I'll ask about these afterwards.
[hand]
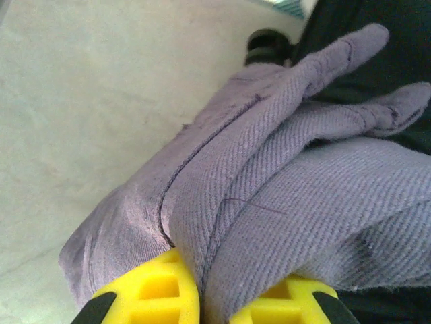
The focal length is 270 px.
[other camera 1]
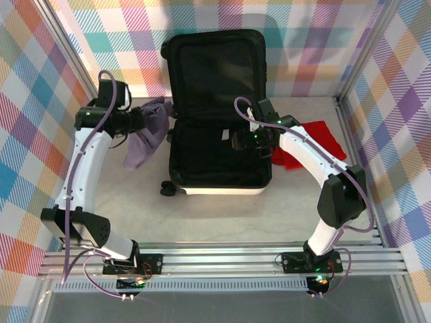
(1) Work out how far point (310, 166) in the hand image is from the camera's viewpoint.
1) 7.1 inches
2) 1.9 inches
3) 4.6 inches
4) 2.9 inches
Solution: 4)
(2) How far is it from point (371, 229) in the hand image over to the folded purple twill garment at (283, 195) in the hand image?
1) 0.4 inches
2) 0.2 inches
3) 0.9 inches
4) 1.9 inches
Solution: 3)
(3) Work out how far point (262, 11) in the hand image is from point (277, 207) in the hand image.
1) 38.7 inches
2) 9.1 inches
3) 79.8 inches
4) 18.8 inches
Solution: 4)
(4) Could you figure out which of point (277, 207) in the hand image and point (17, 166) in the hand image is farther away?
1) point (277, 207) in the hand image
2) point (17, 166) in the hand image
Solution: 2)
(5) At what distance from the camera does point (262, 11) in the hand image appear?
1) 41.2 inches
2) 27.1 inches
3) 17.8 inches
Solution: 3)
